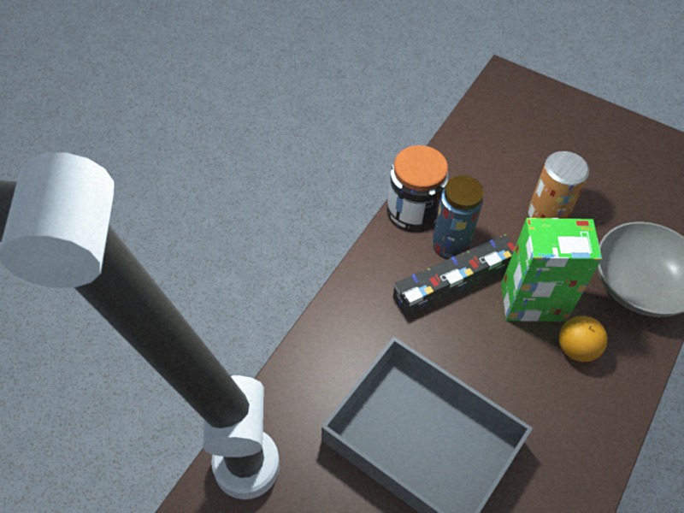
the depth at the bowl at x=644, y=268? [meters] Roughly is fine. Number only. 1.2
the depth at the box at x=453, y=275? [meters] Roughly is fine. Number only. 1.1
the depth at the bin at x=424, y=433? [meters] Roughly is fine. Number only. 1.0
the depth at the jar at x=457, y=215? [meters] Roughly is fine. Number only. 1.1
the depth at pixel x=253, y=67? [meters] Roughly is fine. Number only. 2.5
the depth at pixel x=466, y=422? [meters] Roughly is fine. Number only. 1.0
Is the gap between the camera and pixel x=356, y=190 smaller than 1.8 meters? No.
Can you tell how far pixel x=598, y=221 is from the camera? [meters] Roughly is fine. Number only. 1.2
